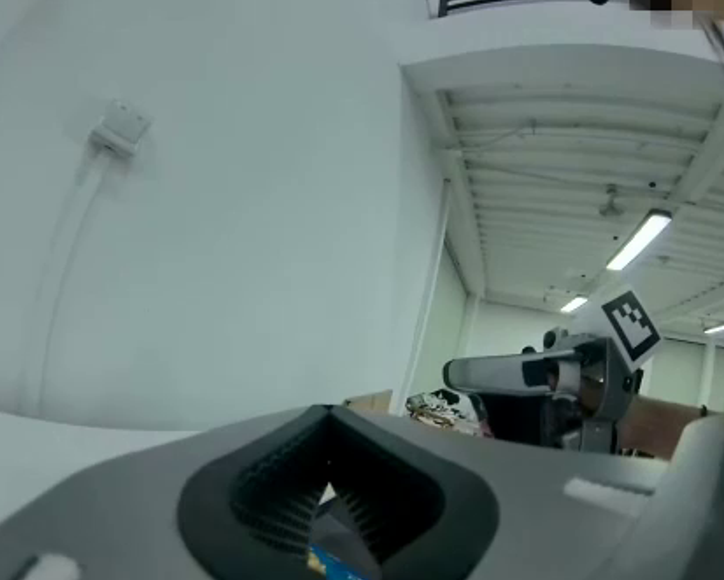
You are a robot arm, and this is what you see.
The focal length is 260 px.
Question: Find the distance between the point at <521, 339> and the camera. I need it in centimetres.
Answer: I'd estimate 512.0 centimetres.

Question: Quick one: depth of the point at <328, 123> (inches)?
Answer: 30.5 inches from the camera.

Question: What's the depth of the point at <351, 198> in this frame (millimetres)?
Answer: The depth is 965 millimetres.

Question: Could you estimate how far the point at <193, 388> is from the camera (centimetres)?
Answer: That's 51.4 centimetres.

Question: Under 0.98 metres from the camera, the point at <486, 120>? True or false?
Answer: false

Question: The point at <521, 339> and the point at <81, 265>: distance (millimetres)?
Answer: They're about 6204 millimetres apart.

